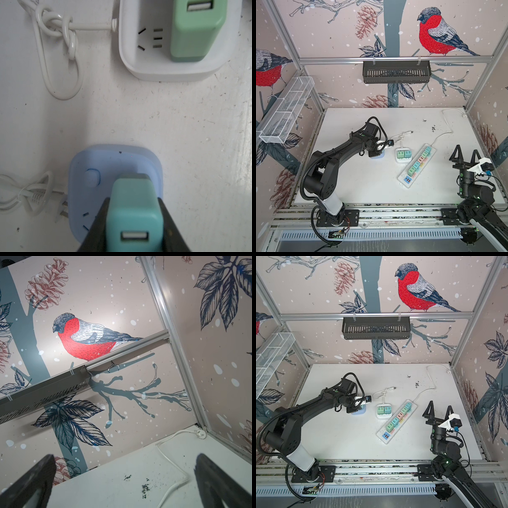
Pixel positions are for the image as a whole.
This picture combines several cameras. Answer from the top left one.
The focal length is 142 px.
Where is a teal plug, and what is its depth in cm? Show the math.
Location: (133, 216)
Opposite edges: (107, 212), (161, 212)
Size in the image = 161 - 107 = 54 px
Real size ~ 2.6 cm
Distance from the camera = focal length * real size / size in the image = 142 * 2.6 / 54 = 6.8 cm
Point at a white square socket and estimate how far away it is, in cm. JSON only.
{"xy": [172, 74], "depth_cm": 12.0}
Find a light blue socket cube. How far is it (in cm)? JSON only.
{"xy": [107, 165], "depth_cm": 13.7}
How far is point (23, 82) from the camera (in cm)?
19.4
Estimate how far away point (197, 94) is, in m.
0.14
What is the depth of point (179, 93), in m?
0.15
